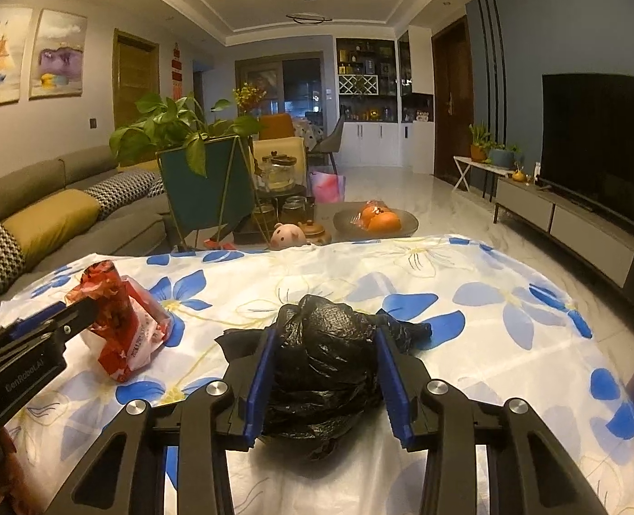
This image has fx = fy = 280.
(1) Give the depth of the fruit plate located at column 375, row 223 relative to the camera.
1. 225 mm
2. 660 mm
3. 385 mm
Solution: 2. 660 mm
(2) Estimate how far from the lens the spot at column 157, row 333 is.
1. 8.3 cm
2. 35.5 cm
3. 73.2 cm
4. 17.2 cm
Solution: 4. 17.2 cm
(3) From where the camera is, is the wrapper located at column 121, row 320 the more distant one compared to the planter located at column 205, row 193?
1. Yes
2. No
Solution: 2. No
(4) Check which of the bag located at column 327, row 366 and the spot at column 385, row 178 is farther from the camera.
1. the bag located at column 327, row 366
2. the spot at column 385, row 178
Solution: 2. the spot at column 385, row 178
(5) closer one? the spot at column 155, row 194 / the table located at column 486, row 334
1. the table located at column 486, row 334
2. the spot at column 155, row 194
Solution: 1. the table located at column 486, row 334
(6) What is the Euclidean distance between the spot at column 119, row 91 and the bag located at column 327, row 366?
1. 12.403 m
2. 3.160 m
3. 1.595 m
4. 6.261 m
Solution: 2. 3.160 m
